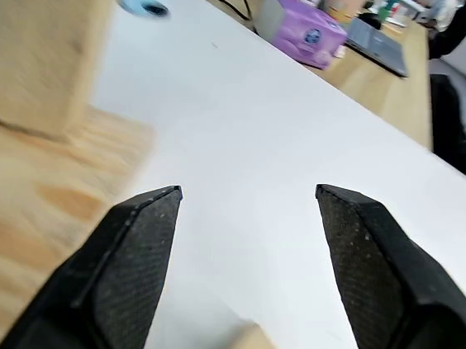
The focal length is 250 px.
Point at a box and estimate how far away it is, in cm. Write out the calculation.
Location: (297, 27)
Edge pixels: (287, 54), (310, 7)
Span in pixels = √((310 - 287)² + (54 - 7)²) = 52 px
True span ≈ 7.9 cm
Depth = focal length · true span / span in pixels = 250 · 7.9 / 52 = 38.0 cm
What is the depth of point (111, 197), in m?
0.15
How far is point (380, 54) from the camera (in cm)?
61.1
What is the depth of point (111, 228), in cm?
6.4
